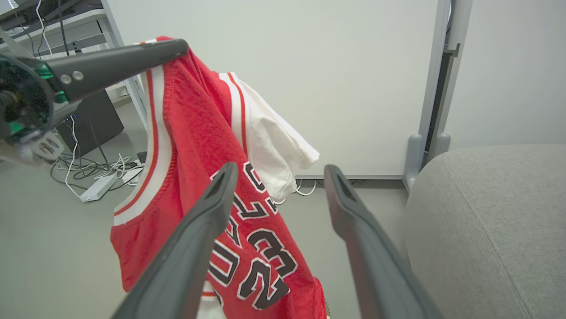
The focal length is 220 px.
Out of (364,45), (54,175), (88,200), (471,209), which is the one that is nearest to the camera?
(471,209)

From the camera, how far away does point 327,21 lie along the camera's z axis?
1.948 feet

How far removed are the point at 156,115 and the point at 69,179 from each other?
169.3 centimetres

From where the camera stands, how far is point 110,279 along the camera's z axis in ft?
2.218

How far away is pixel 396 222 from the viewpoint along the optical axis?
2.368 feet

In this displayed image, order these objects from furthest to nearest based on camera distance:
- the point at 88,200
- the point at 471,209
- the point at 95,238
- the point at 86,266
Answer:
1. the point at 88,200
2. the point at 95,238
3. the point at 86,266
4. the point at 471,209

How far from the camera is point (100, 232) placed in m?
0.869

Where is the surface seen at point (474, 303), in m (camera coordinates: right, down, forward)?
(0.223, 0.168, 0.243)

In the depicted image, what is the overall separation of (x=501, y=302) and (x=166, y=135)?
1.181 ft

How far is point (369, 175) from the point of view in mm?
829

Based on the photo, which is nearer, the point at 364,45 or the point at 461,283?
the point at 461,283

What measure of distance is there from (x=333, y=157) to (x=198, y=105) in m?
0.706

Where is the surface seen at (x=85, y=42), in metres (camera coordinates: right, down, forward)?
(-0.842, -0.497, 0.885)

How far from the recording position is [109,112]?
1849mm

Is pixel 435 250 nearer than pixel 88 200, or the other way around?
pixel 435 250

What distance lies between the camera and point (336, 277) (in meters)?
0.596

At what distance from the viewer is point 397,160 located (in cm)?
77.4

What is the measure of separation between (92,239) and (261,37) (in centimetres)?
99.2

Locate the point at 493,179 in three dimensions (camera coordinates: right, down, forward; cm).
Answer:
(32.7, 3.1, 33.0)

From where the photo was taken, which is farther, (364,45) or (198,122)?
(364,45)

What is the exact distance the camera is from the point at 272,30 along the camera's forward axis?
0.631 metres

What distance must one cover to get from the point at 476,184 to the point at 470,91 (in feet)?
1.407

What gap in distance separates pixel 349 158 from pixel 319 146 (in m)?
0.118
